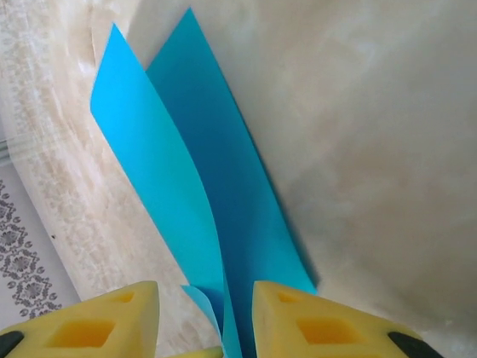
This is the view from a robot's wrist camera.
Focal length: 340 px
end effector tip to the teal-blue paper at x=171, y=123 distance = 68 millimetres
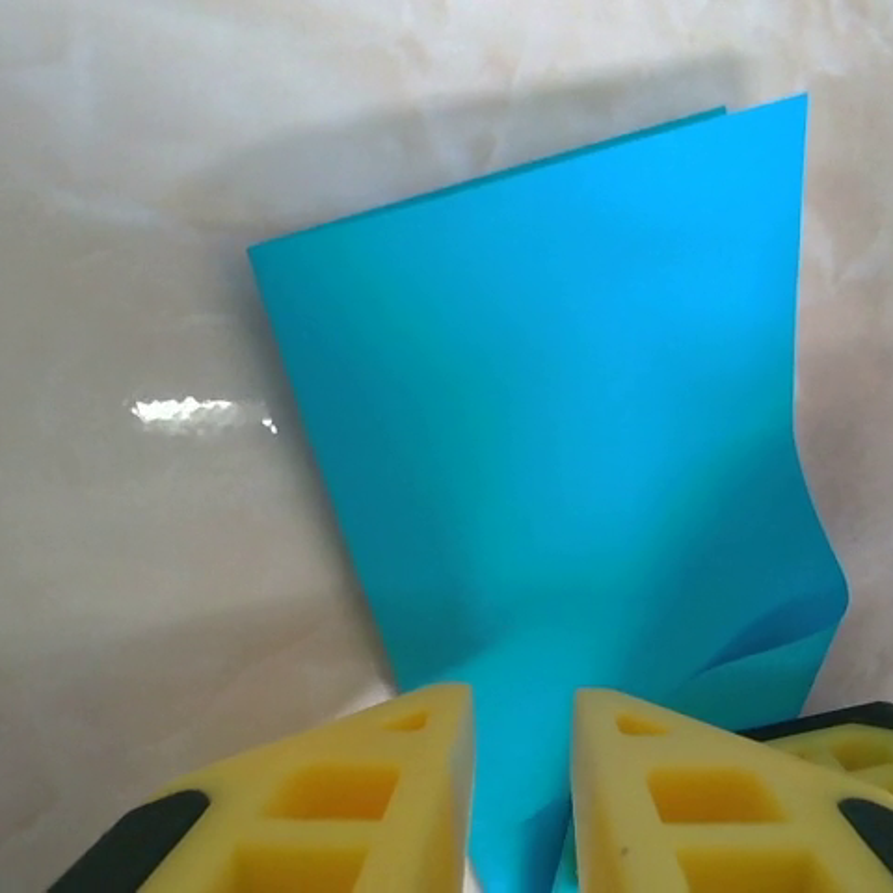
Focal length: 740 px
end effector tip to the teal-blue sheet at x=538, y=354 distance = 49 millimetres
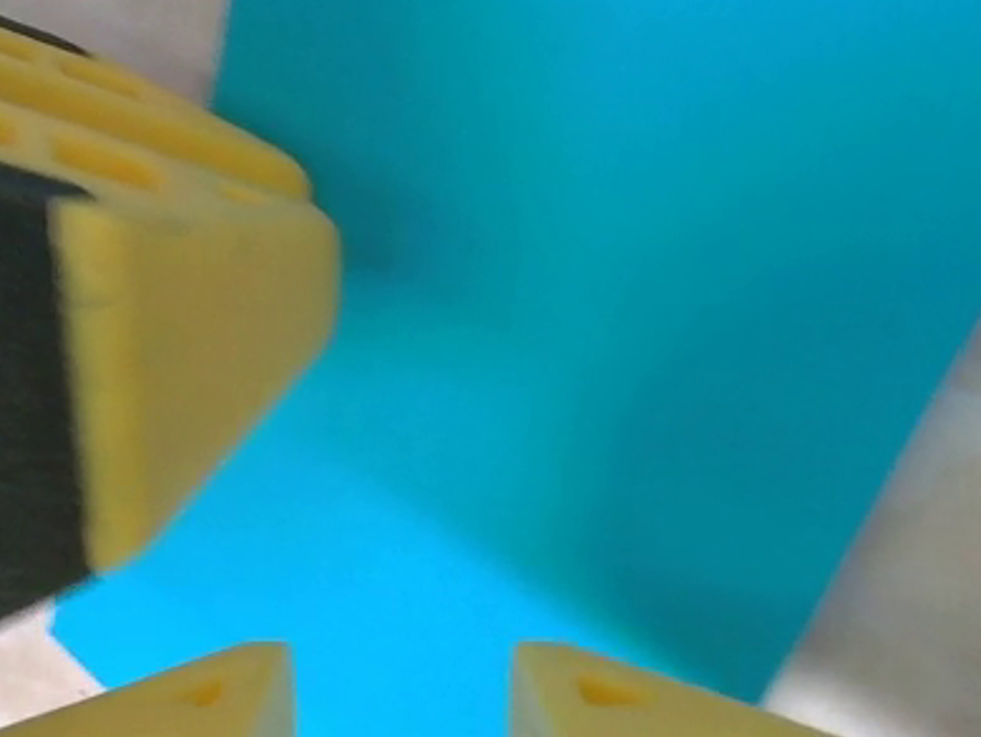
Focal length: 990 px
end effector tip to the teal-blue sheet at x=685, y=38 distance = 75 millimetres
